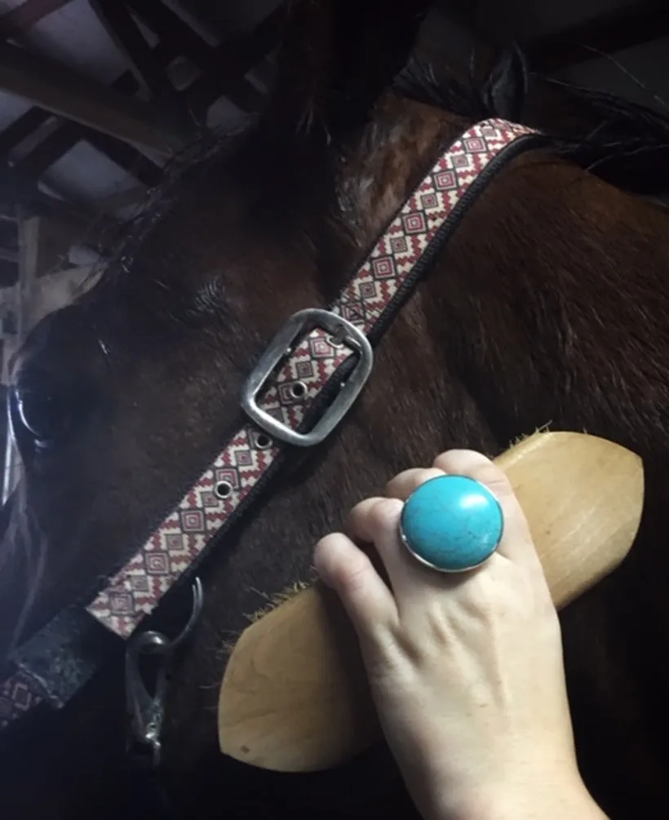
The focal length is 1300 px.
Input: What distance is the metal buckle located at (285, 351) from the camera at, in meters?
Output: About 0.498 meters
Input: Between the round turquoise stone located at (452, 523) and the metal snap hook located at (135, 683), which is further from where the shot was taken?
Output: The metal snap hook
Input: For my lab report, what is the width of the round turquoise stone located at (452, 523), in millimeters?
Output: About 32 millimeters
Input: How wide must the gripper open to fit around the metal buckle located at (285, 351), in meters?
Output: About 0.038 meters
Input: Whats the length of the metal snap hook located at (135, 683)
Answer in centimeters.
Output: About 6.9 centimeters
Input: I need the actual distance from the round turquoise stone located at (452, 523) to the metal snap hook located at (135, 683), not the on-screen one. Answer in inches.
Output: About 6.9 inches
